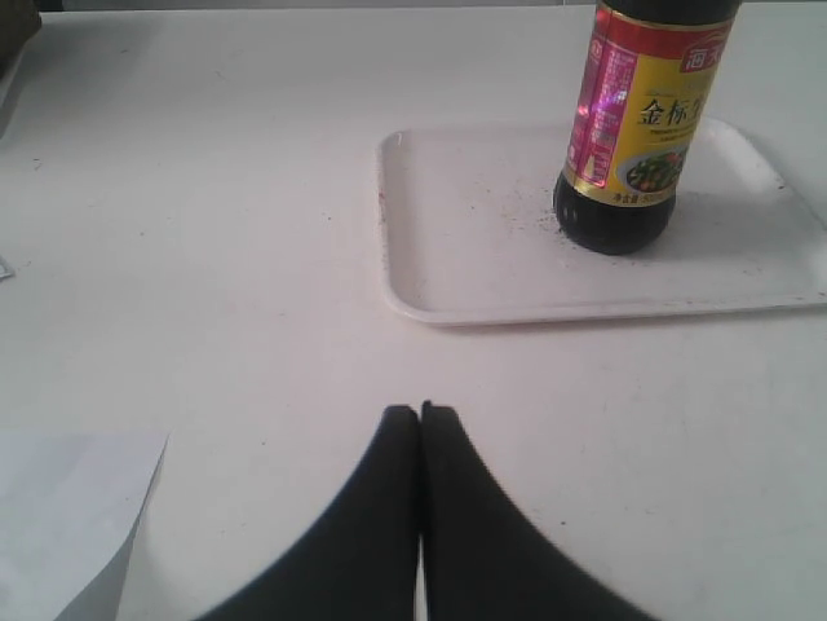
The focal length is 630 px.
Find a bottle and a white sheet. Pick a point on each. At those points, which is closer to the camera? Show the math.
Bottle: pixel (640, 123), depth: about 30.7 cm
White sheet: pixel (65, 519), depth: about 25.2 cm
Compare the depths: 25.2 < 30.7
Closer to the camera: white sheet
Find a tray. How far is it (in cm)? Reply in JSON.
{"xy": [451, 245], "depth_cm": 37.5}
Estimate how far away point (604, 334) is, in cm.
32.4
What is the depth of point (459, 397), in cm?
29.4
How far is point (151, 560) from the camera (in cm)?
24.0
